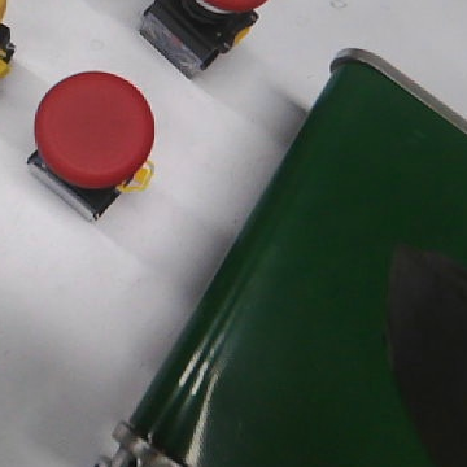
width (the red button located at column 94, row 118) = 3.7 centimeters
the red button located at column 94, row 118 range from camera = 20.1 centimeters
